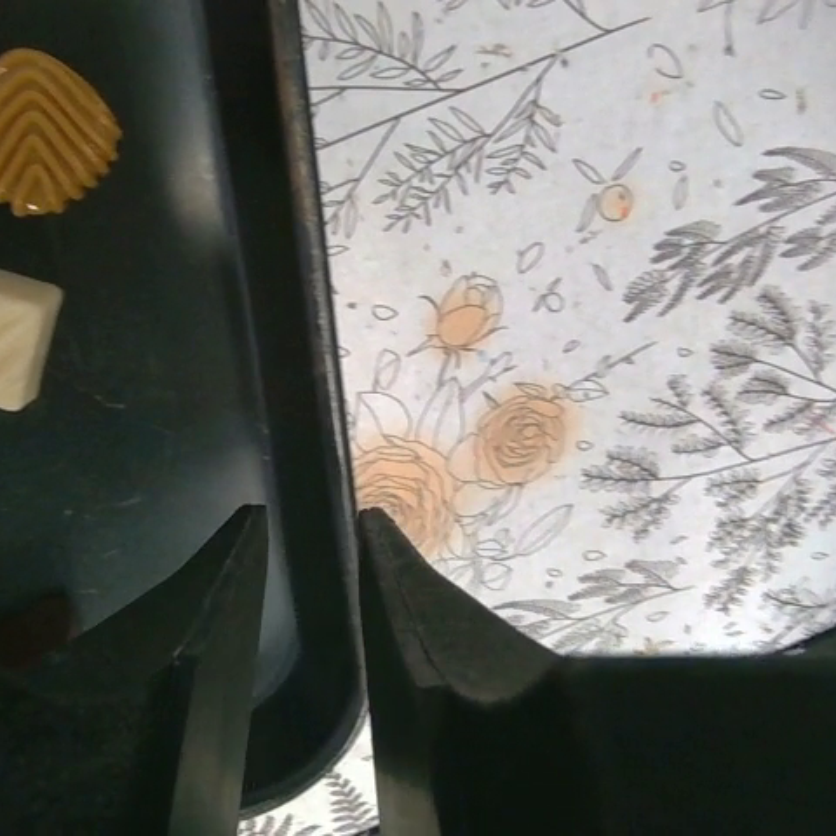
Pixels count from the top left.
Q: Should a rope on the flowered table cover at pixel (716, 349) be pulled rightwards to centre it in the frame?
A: no
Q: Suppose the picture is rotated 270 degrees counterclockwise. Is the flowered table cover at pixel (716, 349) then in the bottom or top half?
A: bottom
